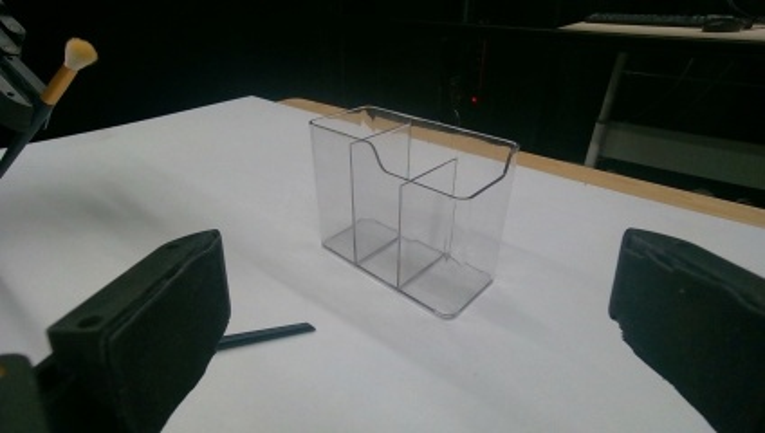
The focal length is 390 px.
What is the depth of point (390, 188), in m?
0.233
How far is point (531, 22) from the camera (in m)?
1.447
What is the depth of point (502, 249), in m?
0.313
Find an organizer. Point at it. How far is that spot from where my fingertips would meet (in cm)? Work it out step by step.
Where the fingertips would meet: pixel (412, 239), depth ≈ 11.2 cm
Organizer: pixel (415, 217), depth ≈ 22.7 cm
Ahead = object depth − fingertip depth = 22.7 − 11.2 = 11.5 cm
Right of the fingertips ≈ 1.1 cm
Down from the fingertips ≈ -0.6 cm
Straight-line distance = √(ahead² + right² + down²) = √(11.5² + 1.1² + (-0.6)²) = 11.6 cm
